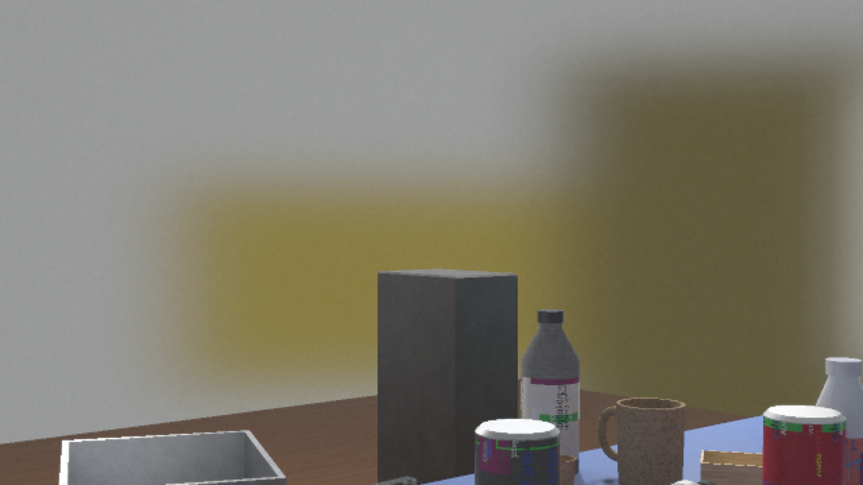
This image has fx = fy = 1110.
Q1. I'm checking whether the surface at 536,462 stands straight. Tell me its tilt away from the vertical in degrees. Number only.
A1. 0

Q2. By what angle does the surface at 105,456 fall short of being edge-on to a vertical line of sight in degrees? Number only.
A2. 0

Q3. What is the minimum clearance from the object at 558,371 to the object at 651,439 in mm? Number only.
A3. 20

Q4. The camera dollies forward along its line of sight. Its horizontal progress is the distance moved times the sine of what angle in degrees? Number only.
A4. 89

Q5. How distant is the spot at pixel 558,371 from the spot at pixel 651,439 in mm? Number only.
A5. 126

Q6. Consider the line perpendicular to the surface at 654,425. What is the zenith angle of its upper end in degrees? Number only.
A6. 88

